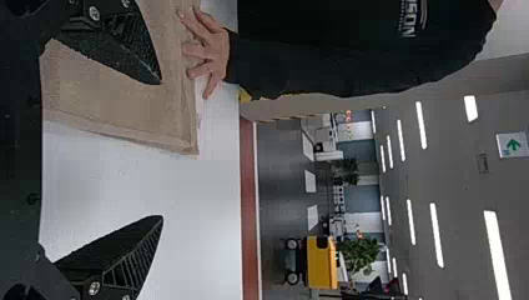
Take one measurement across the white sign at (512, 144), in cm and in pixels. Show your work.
Real size ≈ 20.9 cm
Opposite edges: (512, 134), (513, 156)
Size in the image = √((513 − 512)² + (156 − 134)²) = 22 px
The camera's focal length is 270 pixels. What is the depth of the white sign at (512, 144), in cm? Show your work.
Depth = focal length × real size ÷ size in the image = 270 × 20.9 ÷ 22 = 256.5 cm
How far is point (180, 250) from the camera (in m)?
0.349
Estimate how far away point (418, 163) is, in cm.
649.2
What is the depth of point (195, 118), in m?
0.403
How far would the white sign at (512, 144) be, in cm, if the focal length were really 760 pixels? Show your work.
Depth = focal length × real size ÷ size in the image = 760 × 20.9 ÷ 22 = 722.0 cm
